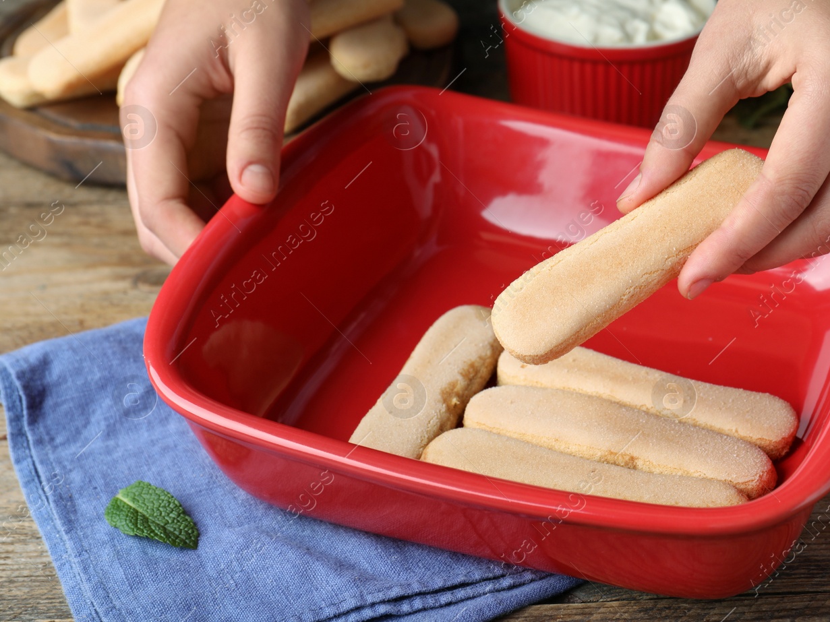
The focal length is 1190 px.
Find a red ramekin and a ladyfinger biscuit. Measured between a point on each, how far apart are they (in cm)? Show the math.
Red ramekin: pixel (591, 65), depth ~ 54.9 cm
Ladyfinger biscuit: pixel (571, 472), depth ~ 38.3 cm
Gap across the image ~ 16.0 cm
Depth gap = 54.9 - 38.3 = 16.6 cm
Total distance = sqrt(gap across the image**2 + depth gap**2) = sqrt(16.0**2 + 16.6**2) = 23.1 cm
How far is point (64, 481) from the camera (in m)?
0.425
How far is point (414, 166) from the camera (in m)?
0.518
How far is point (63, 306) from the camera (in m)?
0.509
